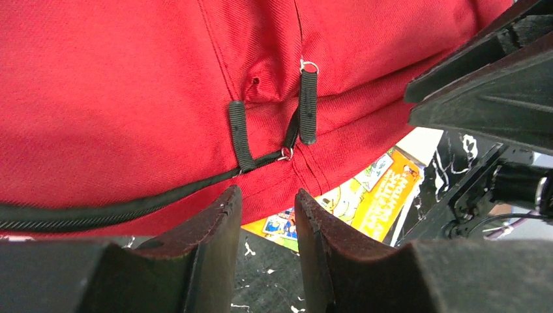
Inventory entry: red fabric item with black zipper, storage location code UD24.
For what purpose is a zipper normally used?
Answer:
A zipper is normally used to fasten and unfasten the edges of an opening.
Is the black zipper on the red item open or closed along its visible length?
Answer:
It appears closed
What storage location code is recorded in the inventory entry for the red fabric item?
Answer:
UD24
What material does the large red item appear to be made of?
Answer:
Woven fabric
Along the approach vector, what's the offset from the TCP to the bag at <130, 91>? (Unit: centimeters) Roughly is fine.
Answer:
roughly 4 centimetres
